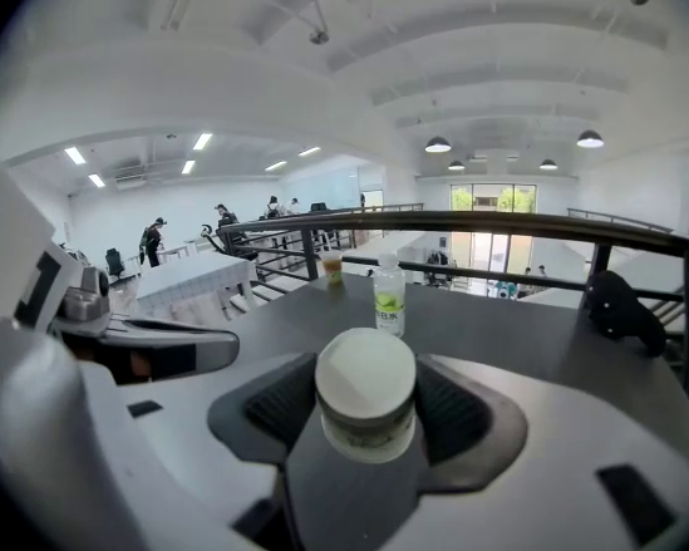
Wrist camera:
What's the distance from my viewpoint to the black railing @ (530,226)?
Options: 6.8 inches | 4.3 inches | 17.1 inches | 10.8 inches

17.1 inches

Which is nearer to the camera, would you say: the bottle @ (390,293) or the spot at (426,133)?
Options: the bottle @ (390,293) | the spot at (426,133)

the bottle @ (390,293)

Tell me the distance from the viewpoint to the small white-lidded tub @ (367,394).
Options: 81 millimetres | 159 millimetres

81 millimetres

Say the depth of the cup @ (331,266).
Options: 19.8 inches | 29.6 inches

29.6 inches

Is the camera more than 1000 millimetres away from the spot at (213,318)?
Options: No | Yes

Yes

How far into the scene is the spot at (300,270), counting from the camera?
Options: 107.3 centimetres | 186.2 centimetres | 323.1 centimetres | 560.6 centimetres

323.1 centimetres

